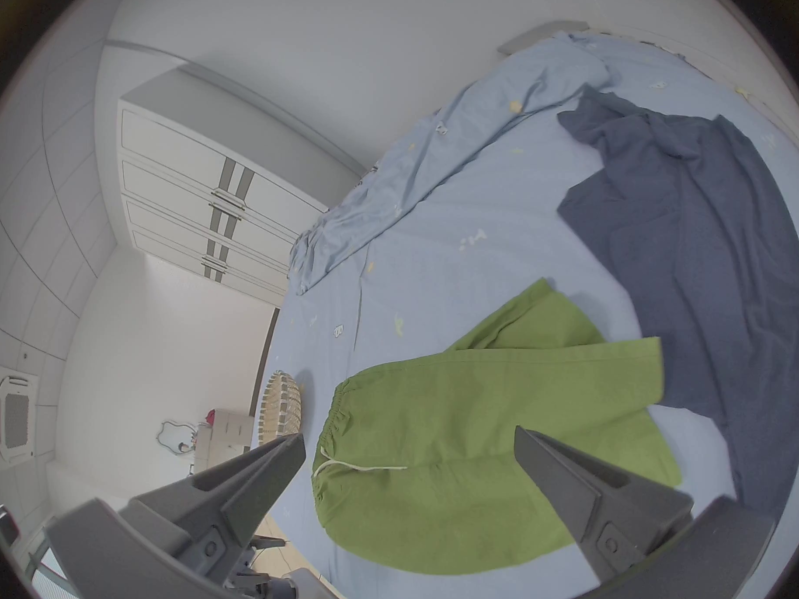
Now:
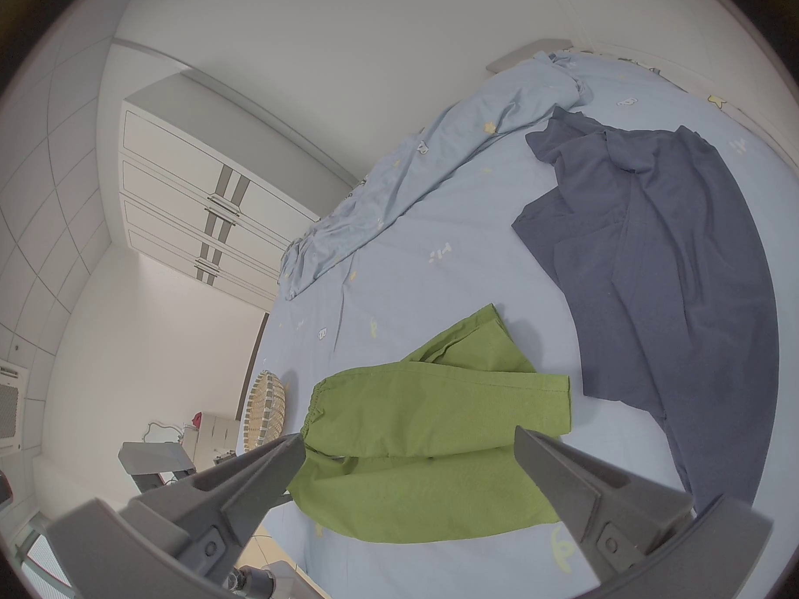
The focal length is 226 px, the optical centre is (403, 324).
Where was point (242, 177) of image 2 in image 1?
[246, 169]
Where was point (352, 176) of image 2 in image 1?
[360, 165]
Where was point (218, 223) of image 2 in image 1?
[224, 219]
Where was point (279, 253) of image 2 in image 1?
[288, 247]
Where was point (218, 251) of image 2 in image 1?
[225, 247]
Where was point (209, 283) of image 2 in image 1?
[217, 280]
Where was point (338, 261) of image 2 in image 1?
[352, 252]
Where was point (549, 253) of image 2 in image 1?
[604, 242]
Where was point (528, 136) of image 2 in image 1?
[560, 115]
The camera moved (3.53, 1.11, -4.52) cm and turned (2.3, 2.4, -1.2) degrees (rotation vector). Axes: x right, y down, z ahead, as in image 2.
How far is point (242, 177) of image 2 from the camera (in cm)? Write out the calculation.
Same point in image 1: (246, 169)
Lens distortion: too large to triangulate
Depth ≈ 93.9 cm
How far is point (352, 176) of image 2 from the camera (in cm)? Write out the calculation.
Same point in image 1: (360, 165)
Lens distortion: too large to triangulate
Depth ≈ 146.2 cm
